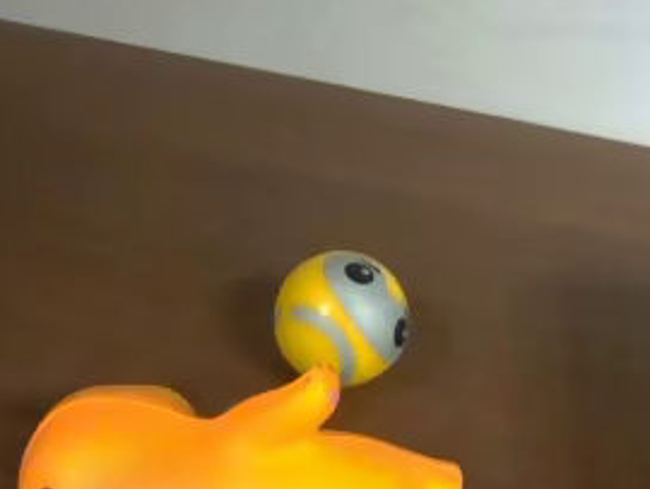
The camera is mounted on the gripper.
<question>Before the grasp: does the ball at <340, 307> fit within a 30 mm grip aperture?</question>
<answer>No</answer>
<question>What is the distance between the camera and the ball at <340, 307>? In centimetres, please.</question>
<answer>30.6 cm</answer>
